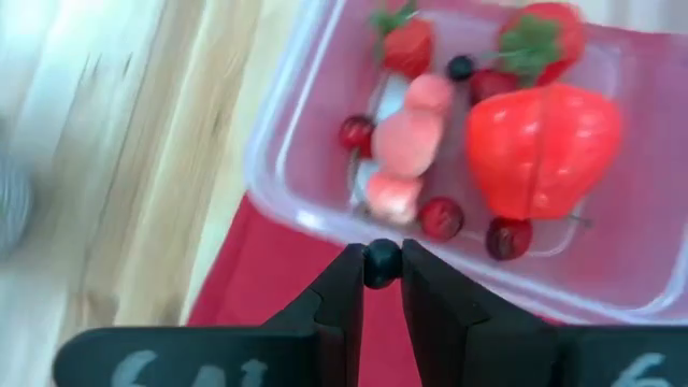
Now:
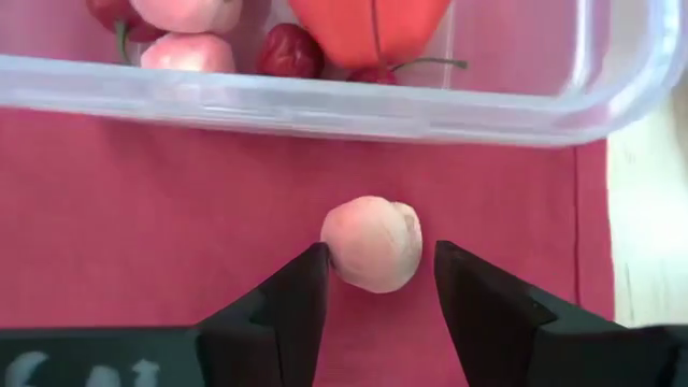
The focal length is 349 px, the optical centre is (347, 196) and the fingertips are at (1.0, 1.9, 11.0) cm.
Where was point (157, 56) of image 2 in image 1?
[378, 189]
